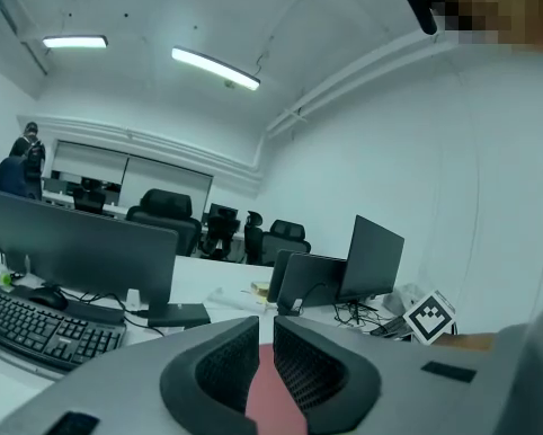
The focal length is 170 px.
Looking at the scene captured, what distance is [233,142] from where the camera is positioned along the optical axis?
3.30 m

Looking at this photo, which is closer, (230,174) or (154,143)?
(154,143)

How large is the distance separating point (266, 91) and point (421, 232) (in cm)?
302.3

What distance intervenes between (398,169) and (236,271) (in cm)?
157.2

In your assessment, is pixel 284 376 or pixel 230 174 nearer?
pixel 284 376

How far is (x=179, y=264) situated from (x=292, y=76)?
9.795 feet

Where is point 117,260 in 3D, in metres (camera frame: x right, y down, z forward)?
(-0.442, 0.116, 0.377)

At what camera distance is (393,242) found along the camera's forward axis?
0.84 meters

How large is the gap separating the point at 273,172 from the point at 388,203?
94.01 inches

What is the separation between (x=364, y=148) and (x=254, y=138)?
244.3cm

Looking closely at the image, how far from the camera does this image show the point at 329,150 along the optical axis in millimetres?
2140

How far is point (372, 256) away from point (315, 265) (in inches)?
11.53

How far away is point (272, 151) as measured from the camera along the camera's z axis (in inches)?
143.23

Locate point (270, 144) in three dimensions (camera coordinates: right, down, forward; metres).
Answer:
(-0.010, -1.611, 3.644)

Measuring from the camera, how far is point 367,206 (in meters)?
1.50

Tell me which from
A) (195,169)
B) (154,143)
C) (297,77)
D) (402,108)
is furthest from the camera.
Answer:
(195,169)

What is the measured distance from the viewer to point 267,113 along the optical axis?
10.460ft

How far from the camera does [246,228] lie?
2.19 m

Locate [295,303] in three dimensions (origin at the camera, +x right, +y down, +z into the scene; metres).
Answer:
(0.105, 0.368, 0.668)

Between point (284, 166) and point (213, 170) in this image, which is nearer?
point (284, 166)

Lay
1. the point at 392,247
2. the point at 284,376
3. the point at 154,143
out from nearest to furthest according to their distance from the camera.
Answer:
the point at 284,376 → the point at 392,247 → the point at 154,143

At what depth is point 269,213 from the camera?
3099 mm

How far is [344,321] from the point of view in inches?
24.97
